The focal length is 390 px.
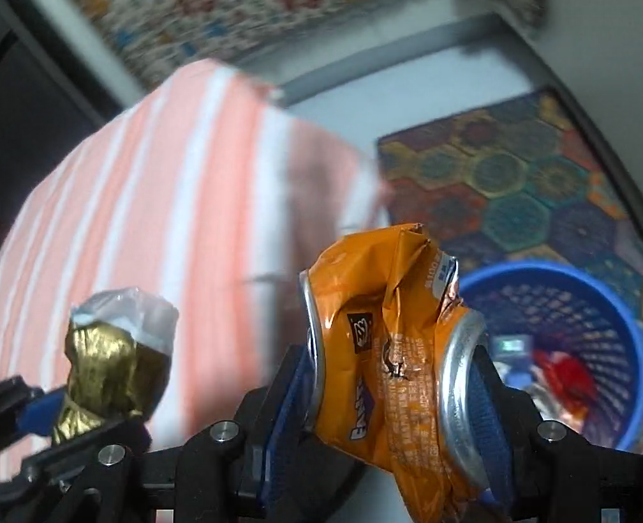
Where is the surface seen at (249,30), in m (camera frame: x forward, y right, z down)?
(0.878, -0.208, -0.589)

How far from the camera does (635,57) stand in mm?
332

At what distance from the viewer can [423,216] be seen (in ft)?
2.432

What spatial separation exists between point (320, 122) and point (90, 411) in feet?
3.353

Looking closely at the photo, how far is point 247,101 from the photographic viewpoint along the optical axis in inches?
13.86

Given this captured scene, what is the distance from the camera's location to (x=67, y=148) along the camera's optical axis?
1.073 metres

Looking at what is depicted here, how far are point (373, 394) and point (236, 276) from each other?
0.483ft

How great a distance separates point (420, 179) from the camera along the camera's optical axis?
0.790 m

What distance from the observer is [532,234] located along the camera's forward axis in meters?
0.619

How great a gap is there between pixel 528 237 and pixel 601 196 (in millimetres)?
177

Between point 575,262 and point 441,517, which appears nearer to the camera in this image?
point 441,517

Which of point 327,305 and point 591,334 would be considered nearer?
point 327,305

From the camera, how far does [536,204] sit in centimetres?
64.1

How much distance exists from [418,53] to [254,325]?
3.385 feet

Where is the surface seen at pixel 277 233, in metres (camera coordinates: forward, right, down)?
(0.259, -0.030, -0.018)

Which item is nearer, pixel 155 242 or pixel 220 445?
pixel 220 445

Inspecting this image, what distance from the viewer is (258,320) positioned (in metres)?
0.227

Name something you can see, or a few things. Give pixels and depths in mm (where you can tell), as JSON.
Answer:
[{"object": "crushed orange can", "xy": [388, 361], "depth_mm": 101}, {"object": "blue trash basket", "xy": [612, 292]}, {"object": "patterned hexagon mat", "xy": [516, 176], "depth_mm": 690}, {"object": "wrapper", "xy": [113, 361], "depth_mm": 113}]
